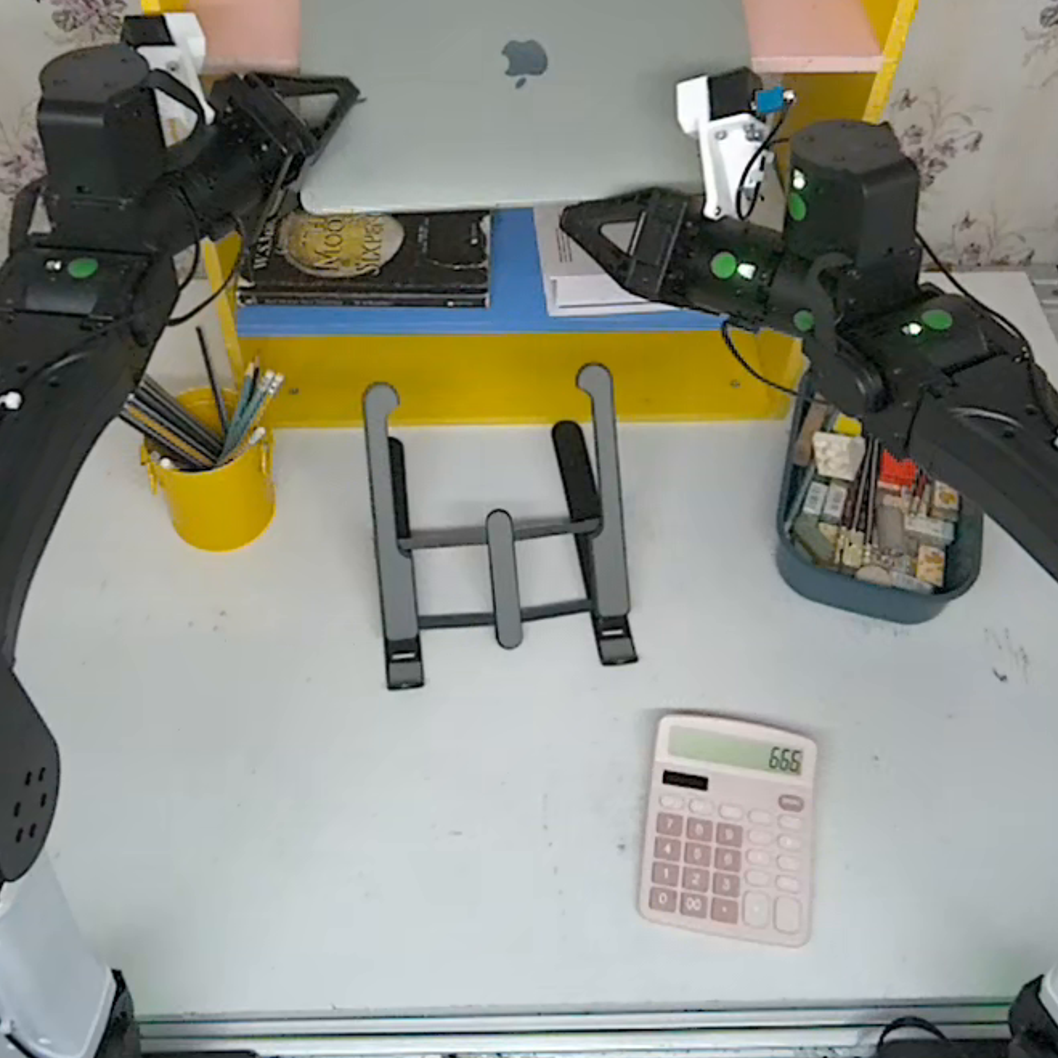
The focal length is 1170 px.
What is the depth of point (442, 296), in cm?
99.8
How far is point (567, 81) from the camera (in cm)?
77.3
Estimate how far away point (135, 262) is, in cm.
61.4
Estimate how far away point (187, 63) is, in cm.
72.6
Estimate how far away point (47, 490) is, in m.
0.539
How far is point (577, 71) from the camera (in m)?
0.781
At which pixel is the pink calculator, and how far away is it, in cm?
(739, 784), 86.5 cm
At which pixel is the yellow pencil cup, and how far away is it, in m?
(227, 506), 1.008 m
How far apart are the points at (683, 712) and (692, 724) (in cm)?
4.6
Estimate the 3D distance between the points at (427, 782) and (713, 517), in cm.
33.8
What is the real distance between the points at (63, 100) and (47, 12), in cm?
52.2
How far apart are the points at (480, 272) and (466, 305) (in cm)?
3.6
